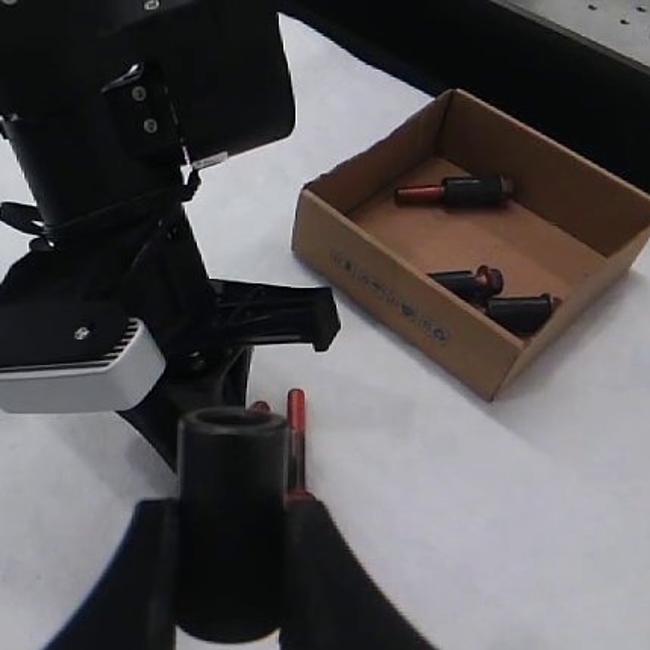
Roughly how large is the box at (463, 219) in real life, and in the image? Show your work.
Physical span ~ 14.7 cm
Edge pixels: (368, 149), (584, 309)
Span in pixels = sqrt((584 - 368)**2 + (309 - 149)**2) = 269 px
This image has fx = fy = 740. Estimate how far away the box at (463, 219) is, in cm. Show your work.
Depth = focal length * physical span / span in pixels = 740 * 14.7 / 269 = 40.4 cm
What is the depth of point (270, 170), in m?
0.48
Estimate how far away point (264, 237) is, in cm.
44.9
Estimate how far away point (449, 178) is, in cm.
46.0
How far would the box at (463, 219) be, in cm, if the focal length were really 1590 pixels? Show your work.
Depth = focal length * physical span / span in pixels = 1590 * 14.7 / 269 = 86.9 cm
